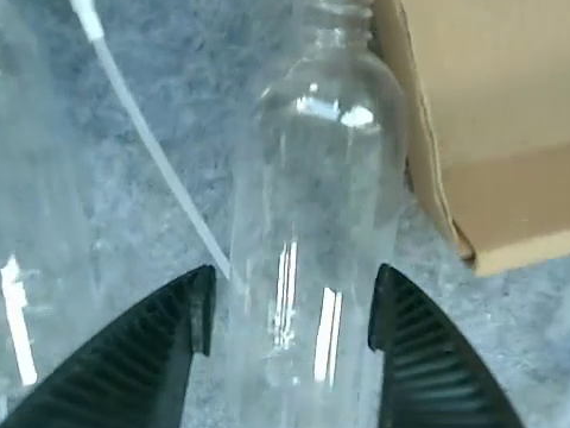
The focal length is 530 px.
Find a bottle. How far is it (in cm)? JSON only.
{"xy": [320, 196], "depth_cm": 15.8}
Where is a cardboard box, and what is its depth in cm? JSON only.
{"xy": [493, 41], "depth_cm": 14.4}
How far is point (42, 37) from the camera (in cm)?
14.5
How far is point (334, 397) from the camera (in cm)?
17.9
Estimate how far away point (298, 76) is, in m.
0.15
